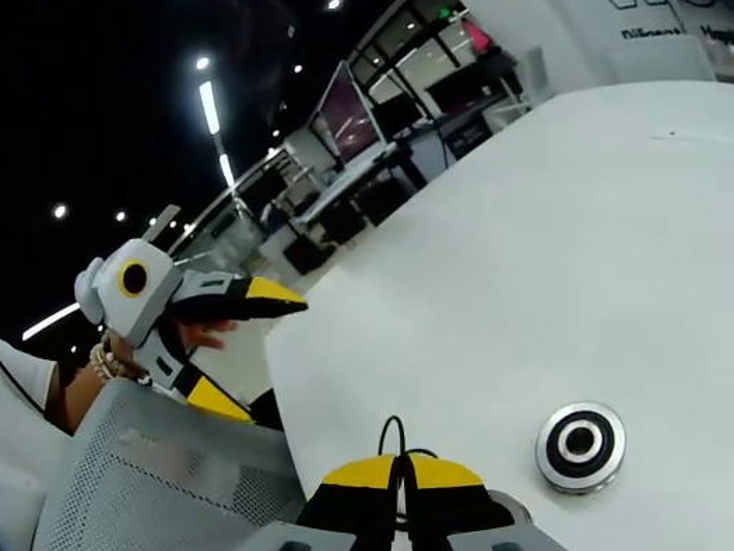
Find the depth of pixel (278, 181).
A) 338.5cm
B) 527.4cm
Answer: A
Find the depth of pixel (204, 378).
A) 27.1cm
B) 16.8cm
C) 43.9cm
D) 10.4cm
Answer: B
Find the depth of pixel (463, 59).
A) 266.6cm
B) 957.9cm
C) 1816.0cm
D) 505.3cm
Answer: A
Find the depth of pixel (540, 495).
A) 4.5cm
B) 8.8cm
Answer: B
Find the depth of pixel (635, 397).
A) 4.4cm
B) 8.8cm
C) 1.1cm
D) 2.2cm
Answer: B
Find the depth of pixel (464, 213).
A) 38.1cm
B) 17.5cm
Answer: A
Distance of pixel (276, 388) from the lens?
A) 17.3cm
B) 33.5cm
Answer: B
